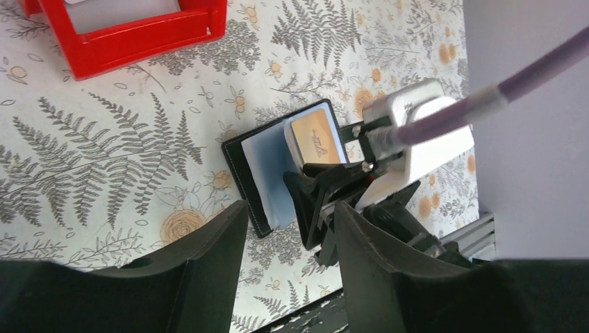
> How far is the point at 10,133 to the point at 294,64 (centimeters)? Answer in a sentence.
The direct distance between the point at 10,133 and the point at 294,64 works out to 25.5 centimeters.
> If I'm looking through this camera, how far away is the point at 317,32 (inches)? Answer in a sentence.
The point at 317,32 lies at roughly 14.3 inches from the camera.
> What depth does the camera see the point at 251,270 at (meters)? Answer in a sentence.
The z-distance from the camera to the point at 251,270 is 0.297 meters.
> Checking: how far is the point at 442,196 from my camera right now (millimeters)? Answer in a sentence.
The distance from the camera to the point at 442,196 is 550 millimeters.
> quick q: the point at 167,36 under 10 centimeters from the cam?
no
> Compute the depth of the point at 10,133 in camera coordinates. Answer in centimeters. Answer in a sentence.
In camera coordinates, the point at 10,133 has a depth of 19.1 centimeters.
